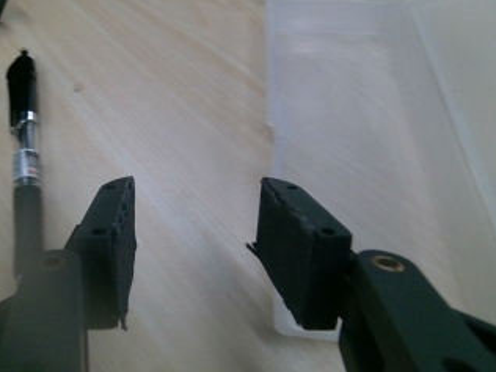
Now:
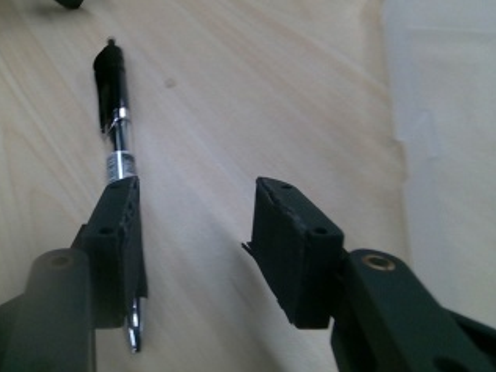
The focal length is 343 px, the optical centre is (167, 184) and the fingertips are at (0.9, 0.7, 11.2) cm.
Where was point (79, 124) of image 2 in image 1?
out of view
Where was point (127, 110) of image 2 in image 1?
[36, 113]
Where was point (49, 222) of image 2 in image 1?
out of view
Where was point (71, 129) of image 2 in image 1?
out of view
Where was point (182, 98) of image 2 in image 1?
[88, 100]
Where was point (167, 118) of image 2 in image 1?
[73, 119]
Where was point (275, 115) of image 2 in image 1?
[169, 111]
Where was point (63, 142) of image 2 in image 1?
out of view
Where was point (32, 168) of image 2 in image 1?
out of view
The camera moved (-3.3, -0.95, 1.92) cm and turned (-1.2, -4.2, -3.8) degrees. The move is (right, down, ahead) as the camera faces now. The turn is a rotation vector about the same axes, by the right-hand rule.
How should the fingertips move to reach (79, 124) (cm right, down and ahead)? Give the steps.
In image 1: out of view, so can't triangulate
Estimated depth ≈ 16.1 cm
Right of the camera = (x − centre x) × depth / focal length = (79 − 167) × 16.1 / 343 = -4.1 cm
Down from the camera = (y − centre y) × depth / focal length = (124 − 184) × 16.1 / 343 = -2.8 cm
Offset = (right, down, depth) − fingertips = (-4.1, -2.8, 16.1) − (0.9, 0.7, 11.2) = (-5.0, -3.5, 4.9) cm
Between the fingers? no
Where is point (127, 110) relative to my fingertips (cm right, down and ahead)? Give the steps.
In image 1: (36, 113)
Lens distortion: small
Corrected for the turn = (36, 113) rotated by (1.2, 4.2, 3.8) degrees = (69, 100)
Shift in x = 69 − 127 = -58 px
Pixels from centre = 69 − 167 = -98 px
Depth = (focal length × move right − pixels from centre × move ahead) / shift = (343 × (-3.3) − (-98) × 1.92) / (-58) = (-1131.9 − (-188.16)) / (-58) = -943.74 / (-58) = 16.3 cm
Right of the camera = (x − centre x) × depth / focal length = (127 − 167) × 16.3 / 343 = -1.9 cm
Down from the camera = (y − centre y) × depth / focal length = (110 − 184) × 16.3 / 343 = -3.5 cm
Offset = (right, down, depth) − fingertips = (-1.9, -3.5, 16.3) − (0.9, 0.7, 11.2) = (-2.8, -4.2, 5.1) cm
Between the fingers? no
